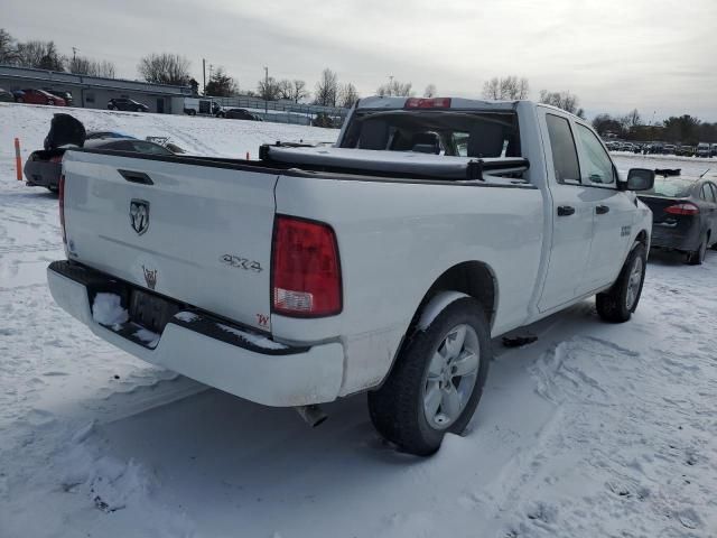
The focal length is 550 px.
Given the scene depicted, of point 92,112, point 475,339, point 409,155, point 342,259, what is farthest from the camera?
point 92,112

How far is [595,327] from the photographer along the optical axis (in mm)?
5527

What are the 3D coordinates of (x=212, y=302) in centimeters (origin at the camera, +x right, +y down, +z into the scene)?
(-65, 15, 245)

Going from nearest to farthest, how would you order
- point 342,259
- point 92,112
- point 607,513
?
point 342,259 → point 607,513 → point 92,112

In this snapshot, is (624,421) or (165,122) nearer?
(624,421)

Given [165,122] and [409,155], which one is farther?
[165,122]

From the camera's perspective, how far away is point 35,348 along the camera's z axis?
4047mm

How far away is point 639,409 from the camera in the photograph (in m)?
3.76

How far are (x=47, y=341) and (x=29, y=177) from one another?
824 cm

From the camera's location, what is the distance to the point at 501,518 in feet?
8.37

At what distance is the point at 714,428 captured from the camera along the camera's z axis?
3564mm

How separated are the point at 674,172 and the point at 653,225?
2.24m

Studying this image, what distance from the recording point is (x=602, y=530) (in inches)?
99.2

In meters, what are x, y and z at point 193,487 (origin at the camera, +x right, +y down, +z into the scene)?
(-0.79, 1.04, 2.66)

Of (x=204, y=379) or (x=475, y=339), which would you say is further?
(x=475, y=339)

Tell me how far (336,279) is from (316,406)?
0.69 m

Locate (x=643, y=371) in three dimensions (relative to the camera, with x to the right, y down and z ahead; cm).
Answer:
(228, 82, 445)

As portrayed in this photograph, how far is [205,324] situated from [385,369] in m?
0.83

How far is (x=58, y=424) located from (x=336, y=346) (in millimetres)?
1881

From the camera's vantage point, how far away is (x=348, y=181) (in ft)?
7.45

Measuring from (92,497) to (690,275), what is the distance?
344 inches

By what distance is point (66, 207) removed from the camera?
3.26 meters

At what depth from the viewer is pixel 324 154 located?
3910mm
